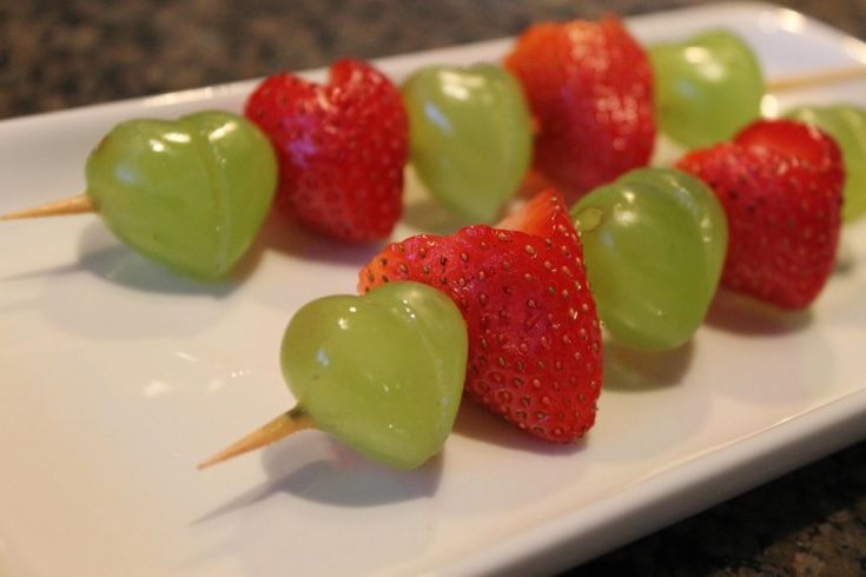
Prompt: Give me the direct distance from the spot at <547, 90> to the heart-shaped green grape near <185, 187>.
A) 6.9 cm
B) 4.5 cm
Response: A)

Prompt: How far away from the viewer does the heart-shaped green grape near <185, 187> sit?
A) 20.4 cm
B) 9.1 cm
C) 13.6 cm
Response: A)

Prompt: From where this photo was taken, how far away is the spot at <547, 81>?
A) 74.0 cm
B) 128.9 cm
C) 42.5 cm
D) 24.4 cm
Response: D)

